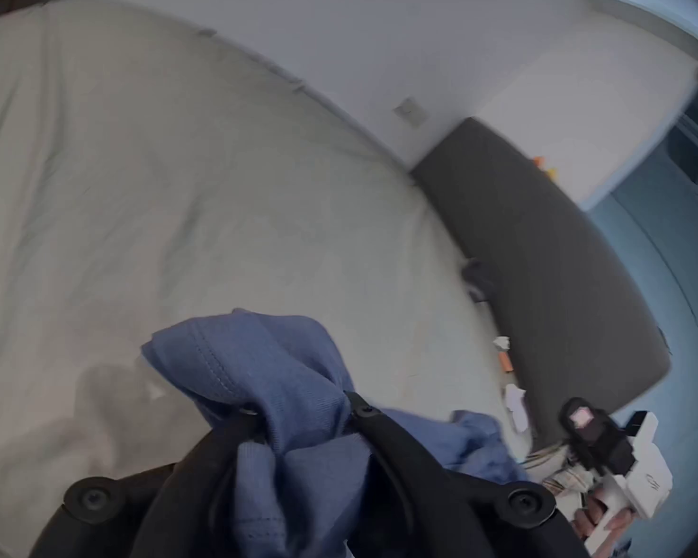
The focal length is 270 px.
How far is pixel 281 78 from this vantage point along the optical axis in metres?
0.931

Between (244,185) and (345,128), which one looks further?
(345,128)

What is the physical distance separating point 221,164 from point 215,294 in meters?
0.210

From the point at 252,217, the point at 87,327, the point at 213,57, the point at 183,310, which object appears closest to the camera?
the point at 87,327

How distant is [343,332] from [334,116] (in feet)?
3.612

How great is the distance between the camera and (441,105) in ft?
4.017

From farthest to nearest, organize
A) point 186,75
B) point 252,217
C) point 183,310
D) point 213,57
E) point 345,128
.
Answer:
point 345,128
point 213,57
point 186,75
point 252,217
point 183,310

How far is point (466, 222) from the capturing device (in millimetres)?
1097

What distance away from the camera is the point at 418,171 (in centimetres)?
144.6

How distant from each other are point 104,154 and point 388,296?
444 millimetres

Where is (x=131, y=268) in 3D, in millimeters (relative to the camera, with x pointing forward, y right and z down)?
(170, -174, -8)

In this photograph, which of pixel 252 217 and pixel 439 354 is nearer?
pixel 252 217

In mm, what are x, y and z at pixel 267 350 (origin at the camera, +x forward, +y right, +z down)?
(107, -34, 30)

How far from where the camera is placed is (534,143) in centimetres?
96.1

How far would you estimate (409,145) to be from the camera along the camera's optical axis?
4.598 ft

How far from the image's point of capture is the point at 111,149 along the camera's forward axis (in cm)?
19.8

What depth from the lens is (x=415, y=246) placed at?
692 millimetres

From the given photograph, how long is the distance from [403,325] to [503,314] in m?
0.620

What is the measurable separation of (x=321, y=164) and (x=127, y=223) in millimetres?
470

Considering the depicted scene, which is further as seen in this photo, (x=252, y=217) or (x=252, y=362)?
(x=252, y=217)

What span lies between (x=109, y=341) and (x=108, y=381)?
0.029 meters

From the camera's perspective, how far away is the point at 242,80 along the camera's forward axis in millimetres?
607

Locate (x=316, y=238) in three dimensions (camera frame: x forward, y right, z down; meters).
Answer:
(0.386, -0.046, -0.059)
